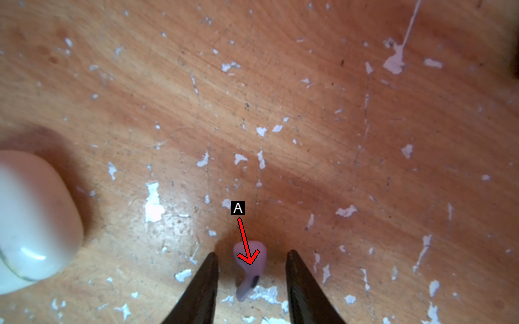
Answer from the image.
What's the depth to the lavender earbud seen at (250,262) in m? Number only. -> 0.096
